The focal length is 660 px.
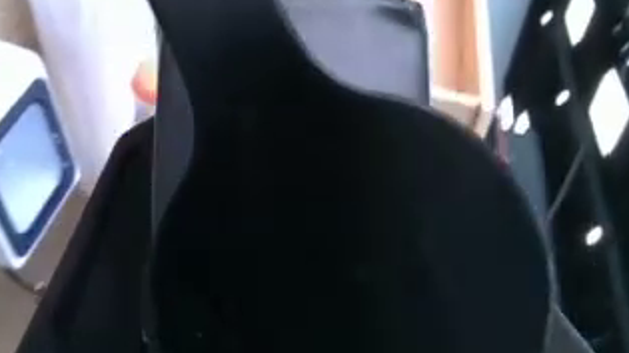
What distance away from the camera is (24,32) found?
44.7 cm

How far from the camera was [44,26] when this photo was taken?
43.2 centimetres

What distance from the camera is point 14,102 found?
13.83 inches

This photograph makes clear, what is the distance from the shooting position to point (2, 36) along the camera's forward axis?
1.382 ft

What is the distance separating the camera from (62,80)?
0.452m

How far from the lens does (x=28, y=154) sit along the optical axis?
1.226 feet
